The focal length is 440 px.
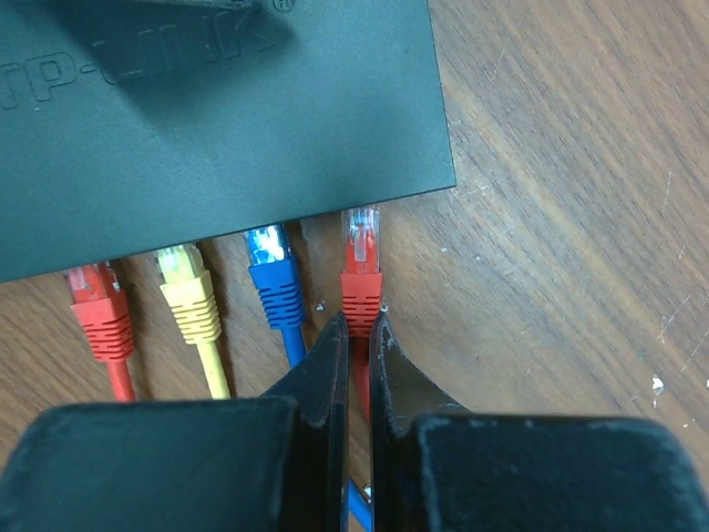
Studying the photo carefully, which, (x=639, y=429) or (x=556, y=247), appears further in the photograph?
(x=556, y=247)

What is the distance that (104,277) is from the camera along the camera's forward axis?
0.136 meters

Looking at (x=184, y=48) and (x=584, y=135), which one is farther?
(x=584, y=135)

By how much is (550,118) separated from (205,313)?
0.412ft

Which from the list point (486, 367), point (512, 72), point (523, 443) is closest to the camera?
point (523, 443)

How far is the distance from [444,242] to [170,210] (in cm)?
8.5

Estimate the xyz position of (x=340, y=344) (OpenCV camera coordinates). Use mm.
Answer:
(-6, 19, 117)

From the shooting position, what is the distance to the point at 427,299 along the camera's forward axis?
0.151 meters

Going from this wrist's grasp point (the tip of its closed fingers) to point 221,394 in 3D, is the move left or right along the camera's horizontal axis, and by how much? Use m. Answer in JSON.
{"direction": "left", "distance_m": 0.048}

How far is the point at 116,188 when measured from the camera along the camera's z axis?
0.118 metres

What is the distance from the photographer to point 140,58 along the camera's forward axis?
10.9 cm

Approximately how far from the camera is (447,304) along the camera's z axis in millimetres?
152

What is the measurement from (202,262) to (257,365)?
0.043m

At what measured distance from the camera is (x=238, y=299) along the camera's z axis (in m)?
0.151

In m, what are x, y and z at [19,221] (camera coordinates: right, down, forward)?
(-0.096, -0.014, 0.120)

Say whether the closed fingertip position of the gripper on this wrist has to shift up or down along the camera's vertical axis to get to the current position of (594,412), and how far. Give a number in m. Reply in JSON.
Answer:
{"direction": "down", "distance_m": 0.035}

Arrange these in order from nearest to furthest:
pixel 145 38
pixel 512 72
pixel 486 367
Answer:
1. pixel 145 38
2. pixel 512 72
3. pixel 486 367

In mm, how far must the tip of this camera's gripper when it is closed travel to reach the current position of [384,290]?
15

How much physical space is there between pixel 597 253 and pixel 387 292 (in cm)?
7.3

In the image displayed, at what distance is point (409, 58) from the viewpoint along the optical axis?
4.32 inches

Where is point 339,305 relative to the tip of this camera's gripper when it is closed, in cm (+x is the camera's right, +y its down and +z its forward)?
(-0.7, -0.7, 0.2)

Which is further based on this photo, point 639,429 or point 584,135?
point 584,135

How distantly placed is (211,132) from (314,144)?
0.027 meters

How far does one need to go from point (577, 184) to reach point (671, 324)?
0.206ft

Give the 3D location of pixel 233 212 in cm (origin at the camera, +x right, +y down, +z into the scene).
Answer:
(-3.6, -1.7, 11.9)

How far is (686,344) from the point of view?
0.156m

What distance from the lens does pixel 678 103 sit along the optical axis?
13.6 centimetres
